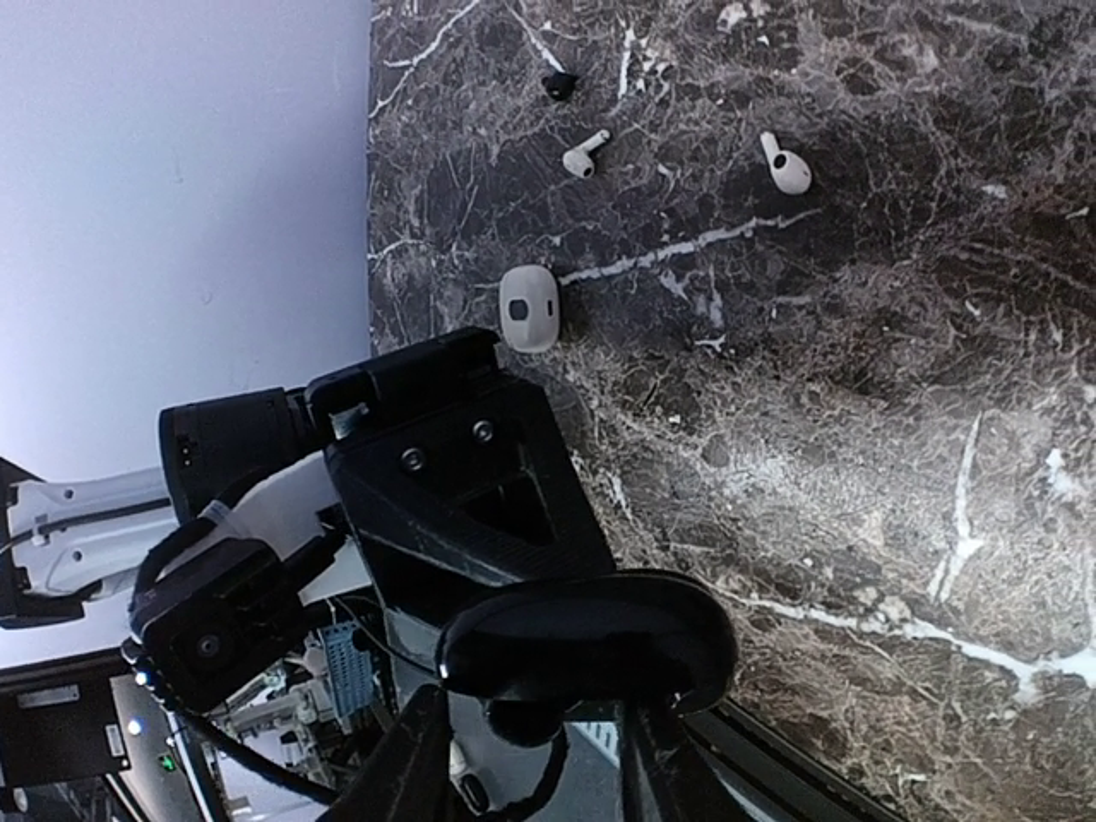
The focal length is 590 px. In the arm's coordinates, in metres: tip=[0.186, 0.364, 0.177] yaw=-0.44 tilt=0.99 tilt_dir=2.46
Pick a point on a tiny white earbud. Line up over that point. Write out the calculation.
Tiny white earbud: at (790, 170)
Going straight down, the gripper lands at: (552, 701)
Offset right in the image: about -0.055 m (as if seen from straight overhead; perspective puts the point's pixel right of the landing spot)
Offset up in the image: about 0.114 m
Image right, in the arm's axes = (cos(yaw), sin(yaw)) = (cos(-0.44), sin(-0.44)) = (0.905, -0.426)
Image up, in the arm's axes = (-sin(yaw), cos(yaw)) = (0.426, 0.905)
Move = offset right * image right + offset up * image up = -0.055 * (0.905, -0.426) + 0.114 * (0.426, 0.905) = (-0.001, 0.127) m
Target = tip + move = (0.186, 0.364) + (-0.001, 0.127) = (0.185, 0.491) m
Distance to move = sqrt((-0.001)^2 + 0.127^2) = 0.127 m
Lined up before moving (within 0.02 m)? 0.127 >= 0.02, so no
